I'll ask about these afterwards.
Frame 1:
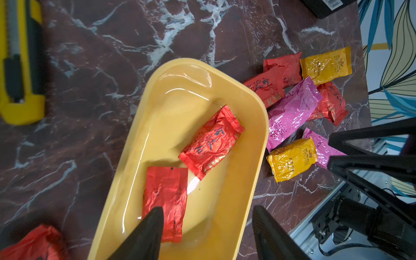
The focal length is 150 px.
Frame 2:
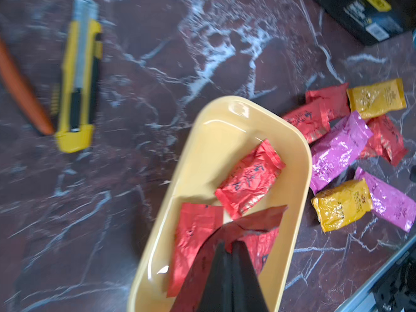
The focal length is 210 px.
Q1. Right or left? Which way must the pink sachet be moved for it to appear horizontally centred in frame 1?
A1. left

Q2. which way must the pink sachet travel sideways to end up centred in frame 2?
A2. left

